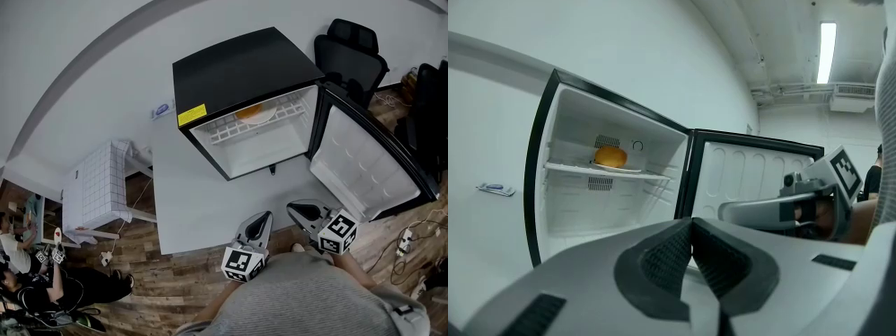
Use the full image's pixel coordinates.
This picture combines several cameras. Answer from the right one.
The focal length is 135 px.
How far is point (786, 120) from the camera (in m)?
2.90
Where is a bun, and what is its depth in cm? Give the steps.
Position in the image: (610, 156)
Endpoints: (595, 154), (627, 159)
Apparent span = sqrt((627 - 595)**2 + (159 - 154)**2) = 32 px
Physical span ~ 8.7 cm
Depth = focal length * physical span / apparent span = 135 * 8.7 / 32 = 36.7 cm
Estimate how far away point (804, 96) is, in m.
2.53
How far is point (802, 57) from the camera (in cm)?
171.3
